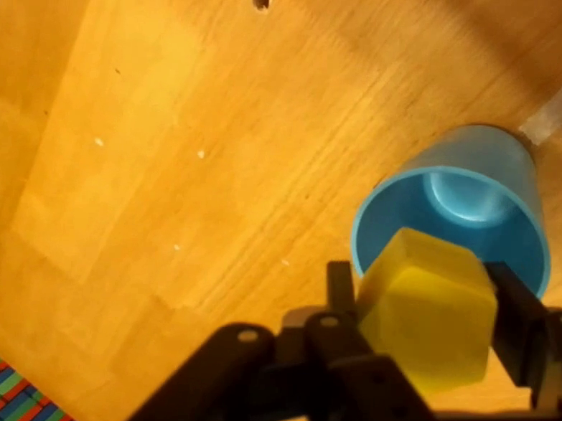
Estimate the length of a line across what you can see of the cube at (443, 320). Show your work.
True size ~ 4.4 cm
Edges: (376, 258), (487, 360)
Apparent size = sqrt((487 - 376)**2 + (360 - 258)**2) = 151 px
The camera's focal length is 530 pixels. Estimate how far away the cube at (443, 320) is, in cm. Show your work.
Distance = focal length * true size / apparent size = 530 * 4.4 / 151 = 15.4 cm
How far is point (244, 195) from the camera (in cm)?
34.4
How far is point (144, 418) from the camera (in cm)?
9.1
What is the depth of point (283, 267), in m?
0.364
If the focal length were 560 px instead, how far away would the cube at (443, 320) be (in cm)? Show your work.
Distance = focal length * true size / apparent size = 560 * 4.4 / 151 = 16.3 cm
